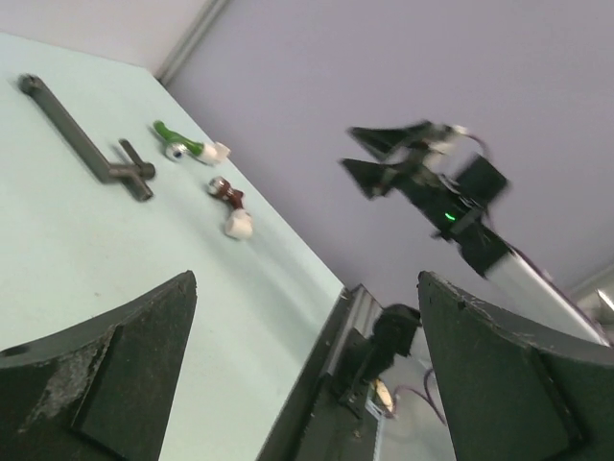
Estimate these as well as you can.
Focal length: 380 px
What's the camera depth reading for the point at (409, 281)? 0.905 m
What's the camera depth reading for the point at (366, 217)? 0.896 m
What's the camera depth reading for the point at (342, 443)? 0.501 m
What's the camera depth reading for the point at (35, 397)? 0.062 m
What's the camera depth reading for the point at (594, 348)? 0.072 m
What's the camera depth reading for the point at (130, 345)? 0.094 m
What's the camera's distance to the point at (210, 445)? 0.372 m
